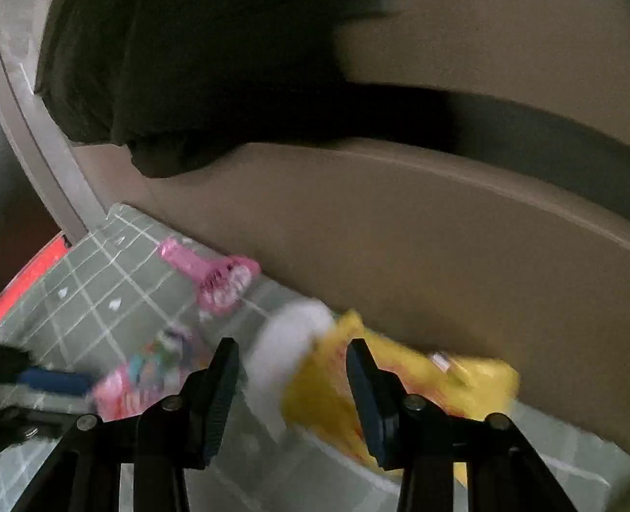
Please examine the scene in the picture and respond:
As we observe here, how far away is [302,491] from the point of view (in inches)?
4.54

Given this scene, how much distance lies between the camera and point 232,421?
0.485 feet

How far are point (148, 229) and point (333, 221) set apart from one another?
0.250 meters

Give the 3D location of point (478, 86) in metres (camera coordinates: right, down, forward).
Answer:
(0.055, -0.056, 0.076)

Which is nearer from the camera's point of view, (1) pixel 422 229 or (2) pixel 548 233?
(2) pixel 548 233

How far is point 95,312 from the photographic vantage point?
0.228 metres

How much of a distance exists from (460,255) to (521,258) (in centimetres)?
2.9

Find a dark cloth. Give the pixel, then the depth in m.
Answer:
(196, 60), 0.115 m

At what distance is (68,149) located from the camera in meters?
0.529

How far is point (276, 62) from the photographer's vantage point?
0.322 ft

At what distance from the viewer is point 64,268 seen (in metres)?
0.291

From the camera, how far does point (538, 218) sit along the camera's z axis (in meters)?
0.090

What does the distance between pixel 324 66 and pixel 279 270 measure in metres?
0.172

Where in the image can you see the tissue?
[283, 347]

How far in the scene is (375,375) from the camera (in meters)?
0.090

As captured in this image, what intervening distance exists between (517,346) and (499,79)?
5.18 inches

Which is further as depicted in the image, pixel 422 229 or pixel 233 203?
pixel 233 203

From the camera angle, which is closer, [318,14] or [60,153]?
[318,14]

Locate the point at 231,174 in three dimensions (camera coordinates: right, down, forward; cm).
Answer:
(-5.8, -5.8, 19.9)
